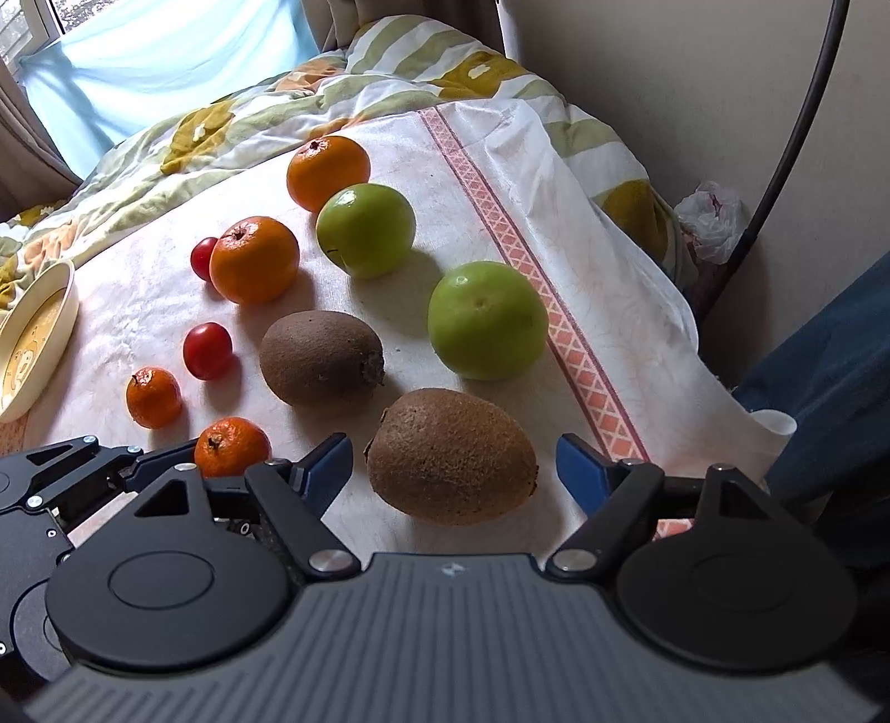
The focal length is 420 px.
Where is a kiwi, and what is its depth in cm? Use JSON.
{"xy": [449, 457], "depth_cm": 13.6}
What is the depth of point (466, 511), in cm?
13.5
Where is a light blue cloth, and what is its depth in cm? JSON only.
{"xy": [153, 84], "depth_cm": 101.1}
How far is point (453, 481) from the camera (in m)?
0.13
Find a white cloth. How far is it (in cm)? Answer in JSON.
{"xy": [619, 377], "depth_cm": 17.9}
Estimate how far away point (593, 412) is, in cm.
17.7
